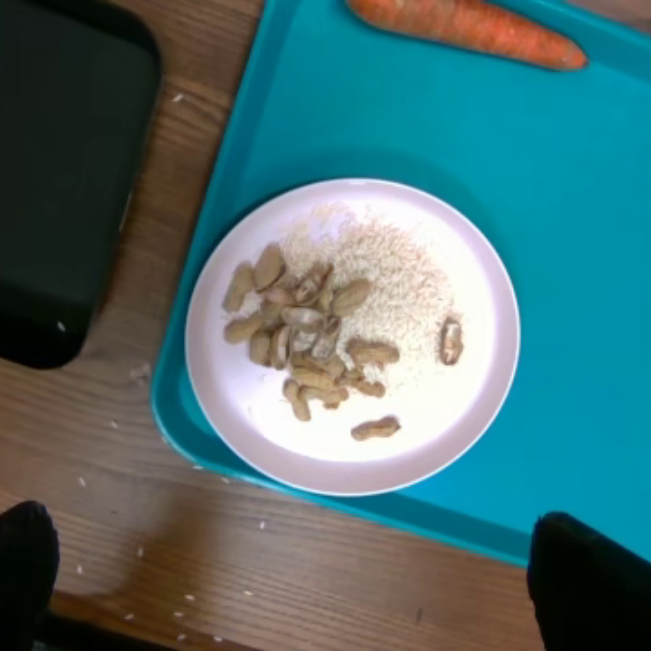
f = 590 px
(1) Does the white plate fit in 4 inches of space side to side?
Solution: No
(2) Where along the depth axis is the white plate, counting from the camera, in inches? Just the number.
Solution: 14.3
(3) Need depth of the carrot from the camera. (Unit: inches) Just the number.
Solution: 11.1
